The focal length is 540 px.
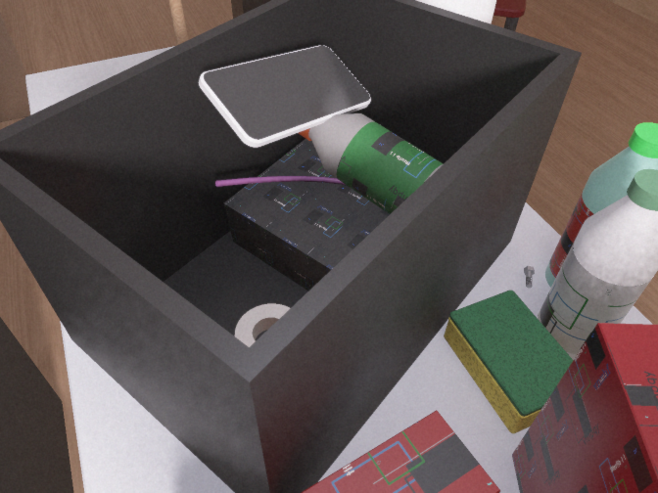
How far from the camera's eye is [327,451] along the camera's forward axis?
398mm

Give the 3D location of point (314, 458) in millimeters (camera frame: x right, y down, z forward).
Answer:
(-10, 148, 379)

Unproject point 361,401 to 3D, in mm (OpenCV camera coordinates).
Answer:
(25, 117, 409)

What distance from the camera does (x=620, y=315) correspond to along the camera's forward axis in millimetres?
444

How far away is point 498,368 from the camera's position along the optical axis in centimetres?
44.7

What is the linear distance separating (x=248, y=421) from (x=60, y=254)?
0.159 meters

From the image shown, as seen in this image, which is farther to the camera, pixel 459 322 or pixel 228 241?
pixel 228 241

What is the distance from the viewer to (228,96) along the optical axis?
41.9 cm

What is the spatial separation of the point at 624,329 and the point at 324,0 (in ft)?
1.359

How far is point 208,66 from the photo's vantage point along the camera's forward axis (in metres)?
0.461

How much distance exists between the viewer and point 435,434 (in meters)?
0.378

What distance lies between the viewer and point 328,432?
1.233 feet

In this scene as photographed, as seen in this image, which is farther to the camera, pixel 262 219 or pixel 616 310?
pixel 262 219

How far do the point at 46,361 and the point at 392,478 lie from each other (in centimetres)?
142.2

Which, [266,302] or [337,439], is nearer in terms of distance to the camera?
[337,439]

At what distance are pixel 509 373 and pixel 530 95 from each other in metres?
0.218

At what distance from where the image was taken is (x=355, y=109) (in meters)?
0.490

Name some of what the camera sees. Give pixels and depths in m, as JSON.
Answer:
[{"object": "sponge", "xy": [507, 356], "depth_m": 0.455}, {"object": "phone", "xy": [283, 93], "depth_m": 0.451}, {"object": "bottle", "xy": [370, 158], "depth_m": 0.438}]
